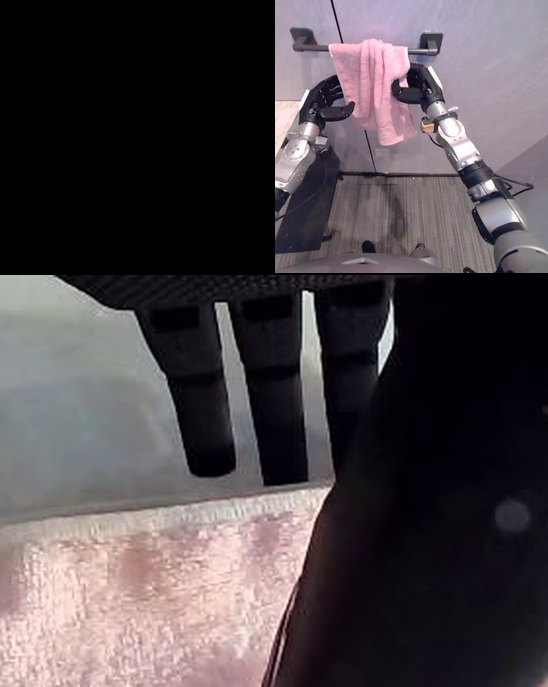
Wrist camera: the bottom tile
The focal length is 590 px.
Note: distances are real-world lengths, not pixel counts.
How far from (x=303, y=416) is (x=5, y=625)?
0.094m

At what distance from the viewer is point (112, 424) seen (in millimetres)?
225

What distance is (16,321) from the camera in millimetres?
224

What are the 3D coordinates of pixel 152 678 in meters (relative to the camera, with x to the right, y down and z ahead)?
(-0.030, 0.049, 0.150)

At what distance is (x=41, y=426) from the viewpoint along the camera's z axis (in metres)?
0.225

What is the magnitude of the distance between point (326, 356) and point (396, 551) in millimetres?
99

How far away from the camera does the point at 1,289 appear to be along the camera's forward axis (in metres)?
0.223

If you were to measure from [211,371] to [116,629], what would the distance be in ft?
0.225

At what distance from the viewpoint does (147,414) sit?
22.4 centimetres

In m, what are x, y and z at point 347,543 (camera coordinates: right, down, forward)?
(0.008, 0.007, 0.062)

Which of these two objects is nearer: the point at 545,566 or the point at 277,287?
the point at 545,566

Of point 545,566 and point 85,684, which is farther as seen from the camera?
point 85,684

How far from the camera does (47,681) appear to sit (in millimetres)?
151

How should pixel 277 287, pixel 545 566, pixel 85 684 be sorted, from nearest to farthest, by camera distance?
pixel 545 566
pixel 277 287
pixel 85 684

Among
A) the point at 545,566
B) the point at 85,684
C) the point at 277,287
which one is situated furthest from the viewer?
the point at 85,684

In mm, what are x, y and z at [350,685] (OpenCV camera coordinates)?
(9, 24, 69)

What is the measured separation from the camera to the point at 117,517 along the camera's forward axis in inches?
6.14

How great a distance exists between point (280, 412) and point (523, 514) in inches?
4.51

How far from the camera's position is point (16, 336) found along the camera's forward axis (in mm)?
224

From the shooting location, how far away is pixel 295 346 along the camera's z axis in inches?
5.79

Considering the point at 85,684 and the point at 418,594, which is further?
the point at 85,684

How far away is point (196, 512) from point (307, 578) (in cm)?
8.5

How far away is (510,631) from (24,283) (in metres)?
0.219
